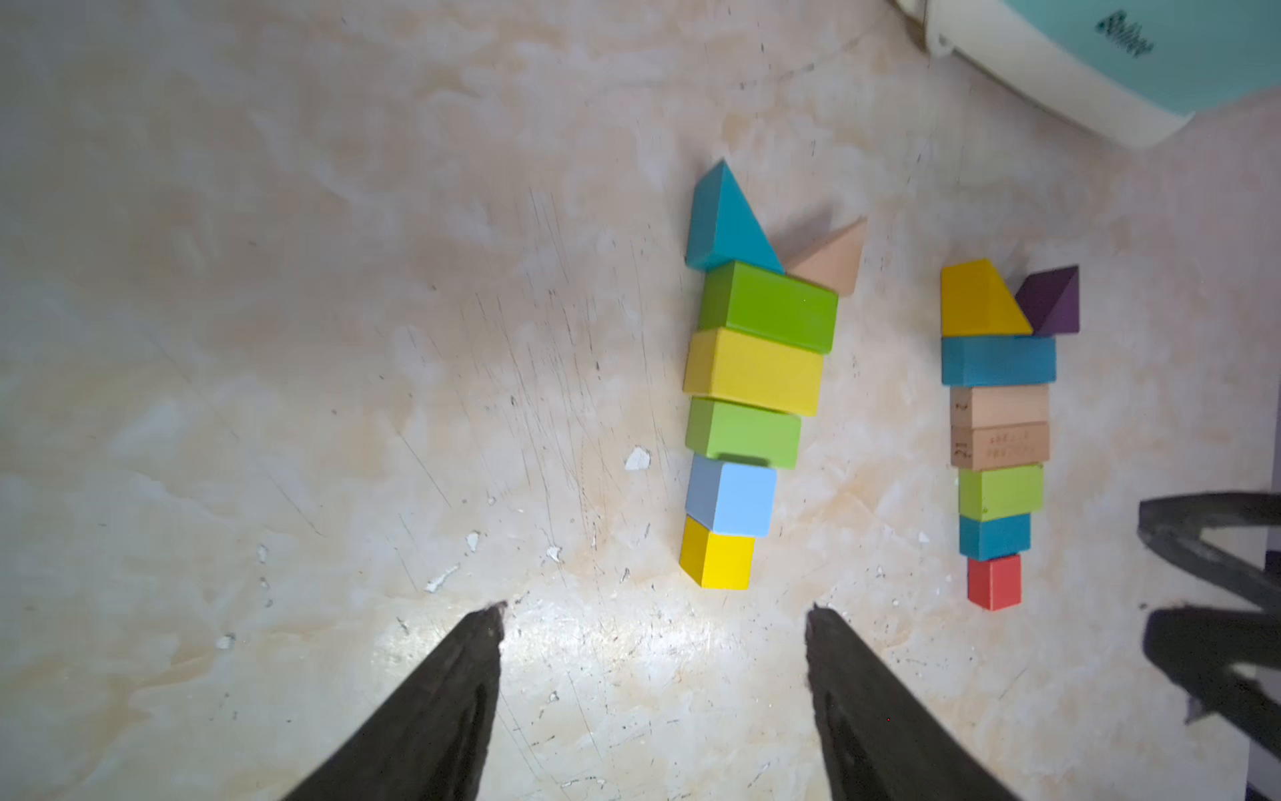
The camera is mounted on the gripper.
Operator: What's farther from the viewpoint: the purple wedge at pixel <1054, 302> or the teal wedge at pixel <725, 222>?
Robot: the purple wedge
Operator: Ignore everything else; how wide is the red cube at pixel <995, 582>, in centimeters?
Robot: 3.5cm
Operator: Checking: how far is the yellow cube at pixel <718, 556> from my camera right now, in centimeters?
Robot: 20.3cm
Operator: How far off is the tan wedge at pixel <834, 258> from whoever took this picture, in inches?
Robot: 8.7in
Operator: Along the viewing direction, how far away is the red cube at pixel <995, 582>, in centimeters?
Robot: 28.4cm
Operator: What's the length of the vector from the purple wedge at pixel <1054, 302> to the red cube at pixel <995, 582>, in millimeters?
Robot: 170mm
